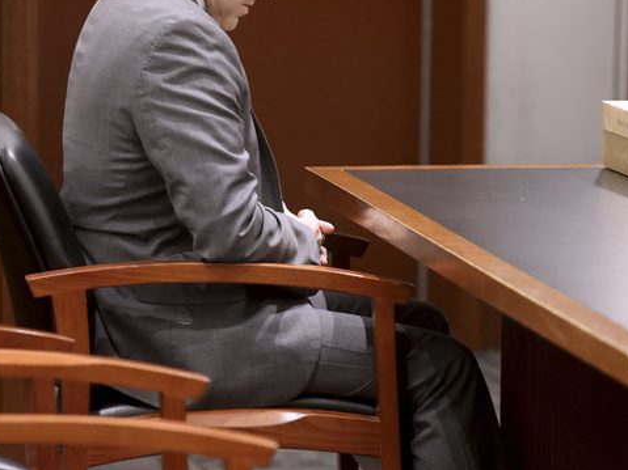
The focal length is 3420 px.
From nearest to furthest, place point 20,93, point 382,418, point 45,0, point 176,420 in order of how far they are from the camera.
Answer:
point 176,420 < point 382,418 < point 20,93 < point 45,0

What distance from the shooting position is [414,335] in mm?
4951

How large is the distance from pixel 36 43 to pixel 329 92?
1.03 m

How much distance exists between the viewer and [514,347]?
5180 millimetres

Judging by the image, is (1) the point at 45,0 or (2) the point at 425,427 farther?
(1) the point at 45,0

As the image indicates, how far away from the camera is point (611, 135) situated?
5.55 meters

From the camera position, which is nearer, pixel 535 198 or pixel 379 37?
pixel 535 198

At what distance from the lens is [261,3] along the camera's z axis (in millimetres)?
9522

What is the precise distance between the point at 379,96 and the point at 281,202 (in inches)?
181

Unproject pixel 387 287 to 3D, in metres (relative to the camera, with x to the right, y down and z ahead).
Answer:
(0.10, 0.07, 4.68)

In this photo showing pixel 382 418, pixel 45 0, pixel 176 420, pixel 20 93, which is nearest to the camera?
pixel 176 420

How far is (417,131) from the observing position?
993 cm

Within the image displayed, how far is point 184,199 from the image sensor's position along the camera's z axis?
187 inches

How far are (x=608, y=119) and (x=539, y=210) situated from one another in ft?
2.26

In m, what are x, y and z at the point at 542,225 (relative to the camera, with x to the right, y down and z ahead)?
(0.31, -0.01, 4.64)

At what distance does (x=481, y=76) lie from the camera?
9.48 meters

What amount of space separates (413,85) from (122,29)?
5047 mm

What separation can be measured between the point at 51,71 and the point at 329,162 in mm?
960

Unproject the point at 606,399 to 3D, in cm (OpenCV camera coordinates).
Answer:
(43, 25, 509)

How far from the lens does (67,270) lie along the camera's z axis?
4645 millimetres

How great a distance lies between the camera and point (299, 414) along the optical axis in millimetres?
4786

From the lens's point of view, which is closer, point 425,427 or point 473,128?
point 425,427

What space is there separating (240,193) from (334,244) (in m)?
1.08
